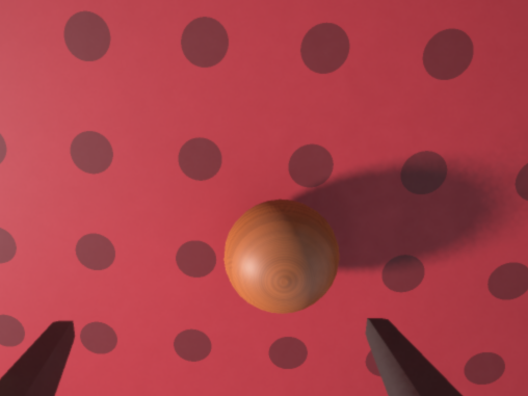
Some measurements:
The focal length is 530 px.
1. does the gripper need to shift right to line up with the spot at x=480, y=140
yes
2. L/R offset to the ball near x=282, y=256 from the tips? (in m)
0.020 meters right
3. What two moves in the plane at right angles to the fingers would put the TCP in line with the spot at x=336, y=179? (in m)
0.043 meters right; 0.018 meters up
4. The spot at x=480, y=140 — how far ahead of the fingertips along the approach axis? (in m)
0.070 meters
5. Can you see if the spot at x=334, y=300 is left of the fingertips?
no
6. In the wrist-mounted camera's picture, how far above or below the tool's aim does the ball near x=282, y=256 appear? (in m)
0.004 meters up
